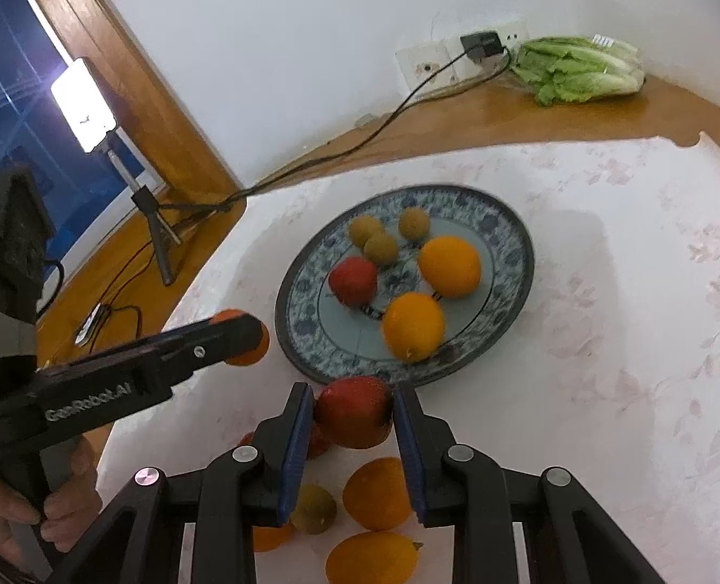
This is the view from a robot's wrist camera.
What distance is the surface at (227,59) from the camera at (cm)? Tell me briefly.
The distance between the lens and the surface at (227,59) is 37.9 centimeters.
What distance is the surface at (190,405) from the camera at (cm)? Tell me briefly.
The distance between the lens and the surface at (190,405) is 22.9 centimeters.
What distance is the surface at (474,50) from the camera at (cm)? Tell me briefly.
The distance between the lens and the surface at (474,50) is 38.6 centimeters.
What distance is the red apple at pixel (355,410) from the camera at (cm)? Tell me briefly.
The distance between the lens and the red apple at pixel (355,410) is 11.0 centimeters.
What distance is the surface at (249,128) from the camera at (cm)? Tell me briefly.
The distance between the lens and the surface at (249,128) is 46.4 centimeters.
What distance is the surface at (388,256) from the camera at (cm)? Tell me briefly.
The distance between the lens and the surface at (388,256) is 22.2 centimeters.
